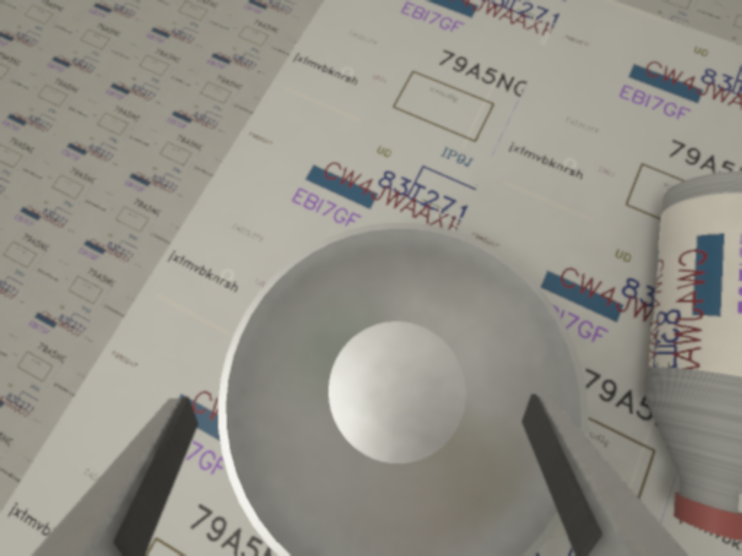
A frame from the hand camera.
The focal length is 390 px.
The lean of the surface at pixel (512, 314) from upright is 40 degrees.
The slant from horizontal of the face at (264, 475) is 57 degrees.
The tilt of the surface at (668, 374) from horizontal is 78 degrees.
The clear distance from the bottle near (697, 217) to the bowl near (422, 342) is 6.0 cm.
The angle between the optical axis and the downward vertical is 13 degrees.
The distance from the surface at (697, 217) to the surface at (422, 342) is 19.1 cm.
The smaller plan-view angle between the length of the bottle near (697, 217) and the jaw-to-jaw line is 76 degrees.
